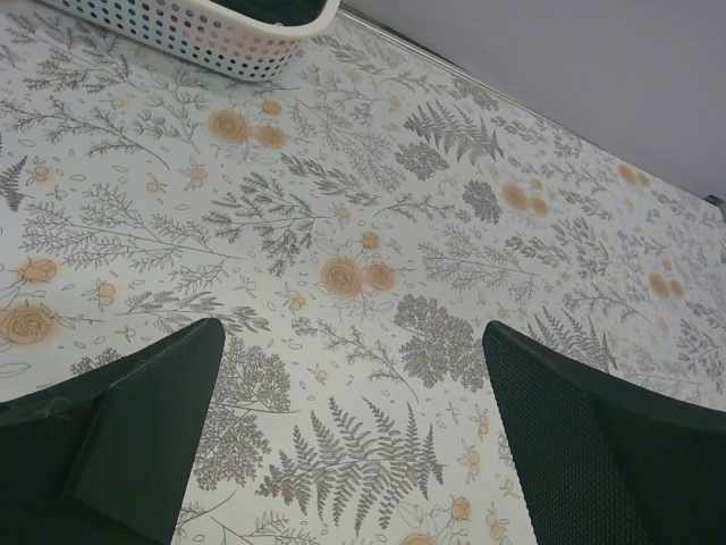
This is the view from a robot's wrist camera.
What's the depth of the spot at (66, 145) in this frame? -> 13.9 in.
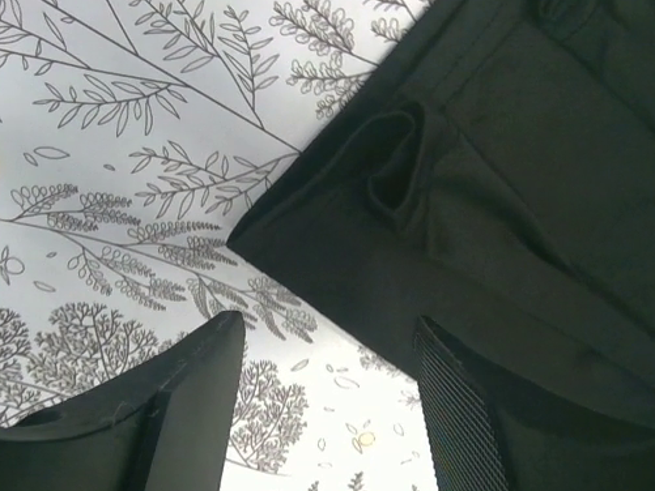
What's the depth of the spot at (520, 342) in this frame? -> 8.1 in.
